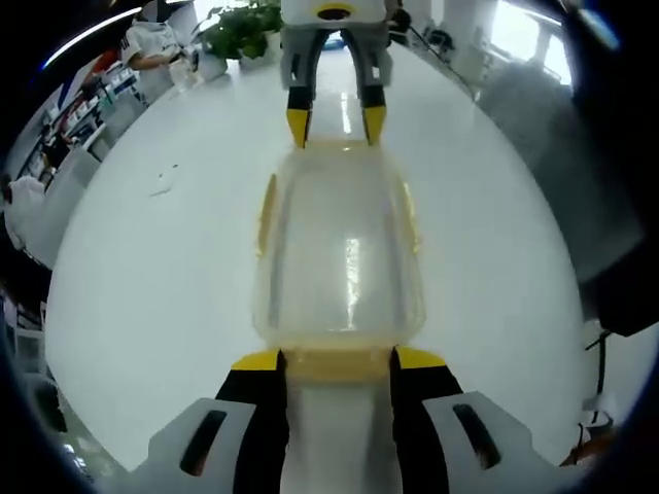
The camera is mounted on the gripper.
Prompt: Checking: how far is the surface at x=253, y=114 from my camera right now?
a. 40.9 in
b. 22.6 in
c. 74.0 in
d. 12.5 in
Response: d

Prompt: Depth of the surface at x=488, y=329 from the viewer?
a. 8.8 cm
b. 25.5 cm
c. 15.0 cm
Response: c

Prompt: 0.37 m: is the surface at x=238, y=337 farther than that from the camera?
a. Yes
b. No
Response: b

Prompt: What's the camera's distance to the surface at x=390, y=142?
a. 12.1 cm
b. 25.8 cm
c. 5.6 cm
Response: b

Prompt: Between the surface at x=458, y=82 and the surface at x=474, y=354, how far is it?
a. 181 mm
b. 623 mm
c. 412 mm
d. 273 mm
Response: b

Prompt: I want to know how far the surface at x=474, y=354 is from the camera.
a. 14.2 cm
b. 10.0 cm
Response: a

